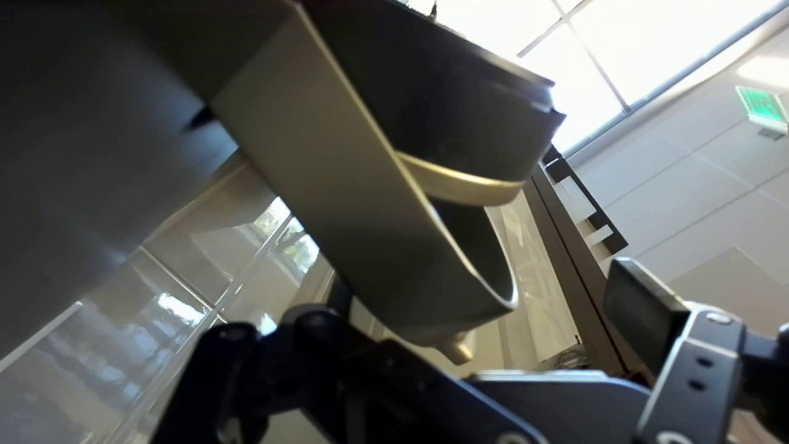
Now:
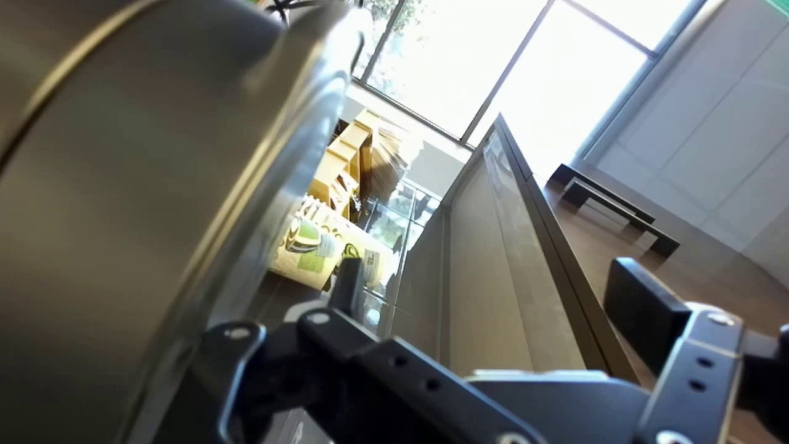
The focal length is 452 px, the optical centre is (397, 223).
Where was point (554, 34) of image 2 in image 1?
[549, 57]
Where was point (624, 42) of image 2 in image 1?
[609, 90]
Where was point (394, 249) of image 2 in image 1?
hidden
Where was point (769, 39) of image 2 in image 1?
[726, 127]
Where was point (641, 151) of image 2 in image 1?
[589, 190]
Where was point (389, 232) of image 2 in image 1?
hidden
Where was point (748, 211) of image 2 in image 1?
[663, 266]
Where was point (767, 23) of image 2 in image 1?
[729, 113]
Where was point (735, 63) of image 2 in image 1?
[691, 139]
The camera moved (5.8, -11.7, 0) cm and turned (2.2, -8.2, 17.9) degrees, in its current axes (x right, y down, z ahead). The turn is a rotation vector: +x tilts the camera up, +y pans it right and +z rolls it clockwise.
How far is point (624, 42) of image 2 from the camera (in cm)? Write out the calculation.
Same point in image 1: (609, 90)
Lens distortion: small
Without the rotation = (609, 90) rotated by (-2.2, 8.2, -17.9) degrees = (636, 27)
Disparity in y = 27 − 42 = -15 px
Pixels from centre = 27 − 223 = -196 px
Depth = (focal length × move down − pixels from centre × move ahead) ÷ disparity = (452 × (-11.7) − (-196) × 0) ÷ (-15) = (-5288.4 − 0) ÷ (-15) = -5288.4 ÷ (-15) = 352.6 cm
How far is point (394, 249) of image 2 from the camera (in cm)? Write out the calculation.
Same point in image 1: hidden, so can't triangulate
Depth by eye ≈ 115.4 cm
